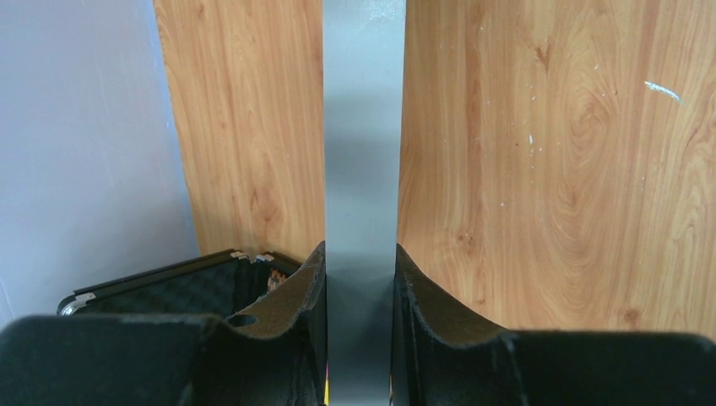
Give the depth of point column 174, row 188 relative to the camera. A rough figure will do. Roughly 56 cm.
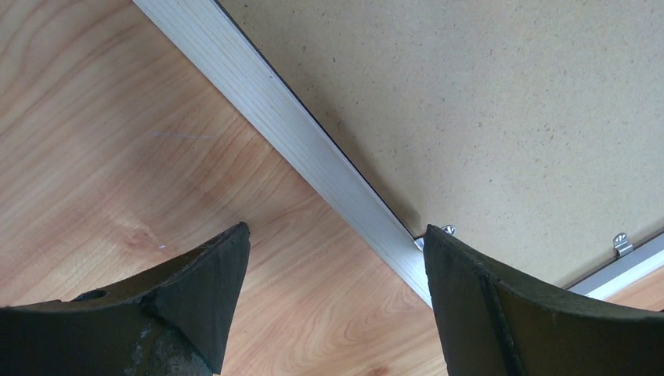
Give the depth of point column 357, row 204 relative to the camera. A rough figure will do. Roughly 15 cm.
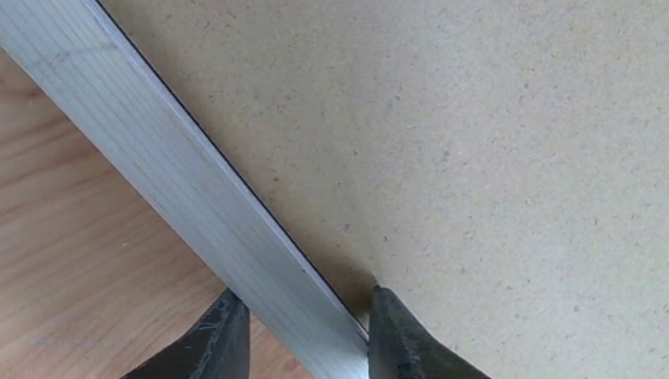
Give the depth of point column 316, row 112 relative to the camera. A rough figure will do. Roughly 14 cm.
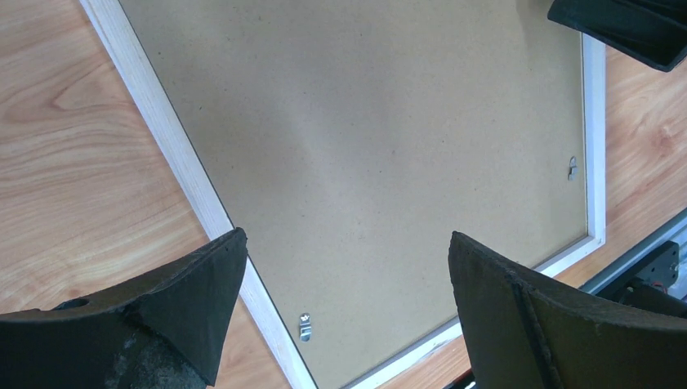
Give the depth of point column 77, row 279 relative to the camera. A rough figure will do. Roughly 21 cm.
